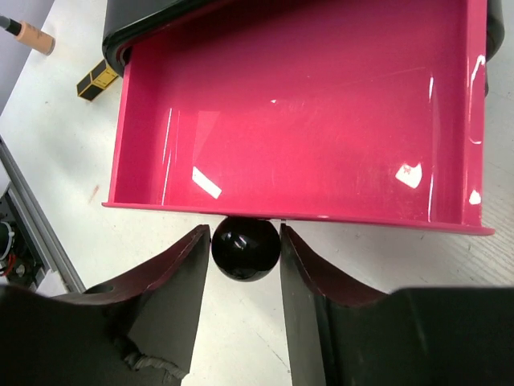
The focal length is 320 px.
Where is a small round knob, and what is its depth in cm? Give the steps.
Position in the image: (245, 243)
Edge pixels: (241, 280), (249, 218)
Span in the image = sqrt((249 - 241)^2 + (280 - 218)^2) = 63 px
True span ≈ 2.7 cm
Depth = focal length * true span / span in the image = 320 * 2.7 / 63 = 13.7 cm
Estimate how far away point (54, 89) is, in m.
0.567
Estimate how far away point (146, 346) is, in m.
0.066
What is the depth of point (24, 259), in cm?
52.0
